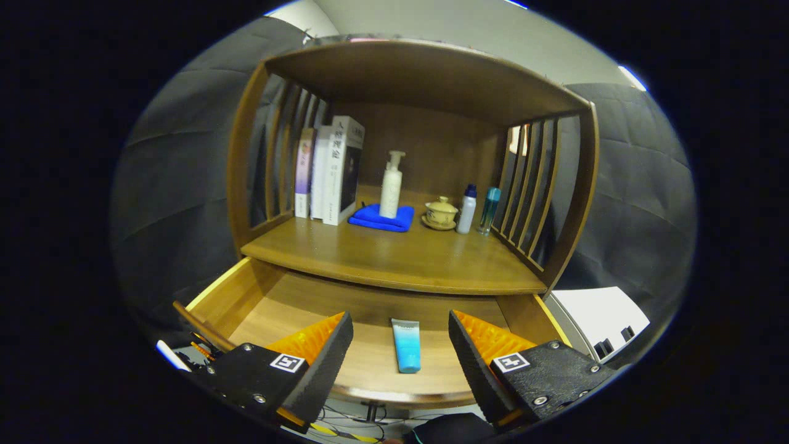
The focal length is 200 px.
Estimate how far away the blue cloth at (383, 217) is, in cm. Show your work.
True size ~ 14.1 cm
Edges: (352, 215), (412, 219)
Apparent size = sqrt((412 - 352)**2 + (219 - 215)**2) = 60 px
Depth = focal length * true size / apparent size = 200 * 14.1 / 60 = 47.0 cm
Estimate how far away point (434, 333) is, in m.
0.294
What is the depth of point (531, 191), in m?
0.359
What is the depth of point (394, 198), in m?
0.475
